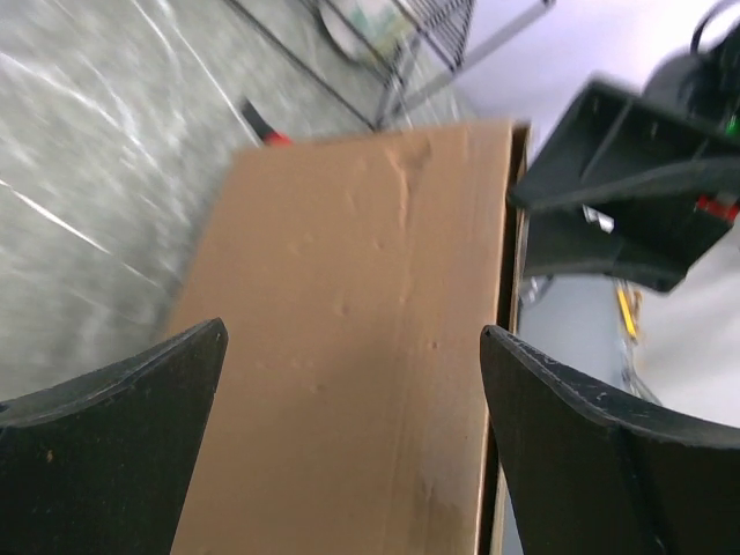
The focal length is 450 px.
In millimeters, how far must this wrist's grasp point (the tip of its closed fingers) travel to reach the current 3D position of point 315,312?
75

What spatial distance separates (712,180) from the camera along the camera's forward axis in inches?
8.21

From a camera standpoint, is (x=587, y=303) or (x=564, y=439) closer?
(x=564, y=439)

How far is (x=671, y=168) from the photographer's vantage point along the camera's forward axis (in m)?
0.208

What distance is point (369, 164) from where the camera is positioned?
24.7 centimetres

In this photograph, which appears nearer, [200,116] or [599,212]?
[599,212]

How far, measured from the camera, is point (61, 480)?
72mm

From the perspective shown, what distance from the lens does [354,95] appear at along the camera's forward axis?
0.571m

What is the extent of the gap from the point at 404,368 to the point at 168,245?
0.239m

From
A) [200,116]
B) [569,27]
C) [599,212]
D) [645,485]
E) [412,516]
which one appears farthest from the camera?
[569,27]

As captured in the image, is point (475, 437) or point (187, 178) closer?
point (475, 437)

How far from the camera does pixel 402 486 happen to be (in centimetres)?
17.3

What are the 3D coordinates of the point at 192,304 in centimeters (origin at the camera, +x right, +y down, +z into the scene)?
(-10.1, 1.4, 26.0)

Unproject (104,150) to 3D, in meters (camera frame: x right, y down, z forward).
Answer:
(-0.198, -0.097, 0.336)

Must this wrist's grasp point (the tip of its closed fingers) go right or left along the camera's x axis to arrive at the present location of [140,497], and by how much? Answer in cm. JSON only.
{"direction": "left", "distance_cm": 4.3}

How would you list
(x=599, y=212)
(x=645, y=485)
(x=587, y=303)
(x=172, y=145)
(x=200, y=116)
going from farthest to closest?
(x=587, y=303), (x=200, y=116), (x=172, y=145), (x=599, y=212), (x=645, y=485)

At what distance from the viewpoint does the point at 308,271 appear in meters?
0.233

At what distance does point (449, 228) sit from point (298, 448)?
120mm

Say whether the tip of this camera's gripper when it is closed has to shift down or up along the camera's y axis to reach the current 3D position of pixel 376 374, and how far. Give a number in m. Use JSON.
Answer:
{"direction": "down", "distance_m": 0.023}

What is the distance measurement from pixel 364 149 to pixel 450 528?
18.9 centimetres

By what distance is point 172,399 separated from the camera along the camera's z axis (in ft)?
0.366

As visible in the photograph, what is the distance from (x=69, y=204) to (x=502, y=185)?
28.7cm

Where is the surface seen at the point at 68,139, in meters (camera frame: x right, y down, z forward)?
(-0.215, -0.101, 0.321)

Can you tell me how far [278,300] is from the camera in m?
0.234

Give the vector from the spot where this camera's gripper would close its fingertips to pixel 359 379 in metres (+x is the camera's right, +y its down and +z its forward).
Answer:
(0.002, 0.026, 0.050)

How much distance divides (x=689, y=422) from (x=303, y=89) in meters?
0.512
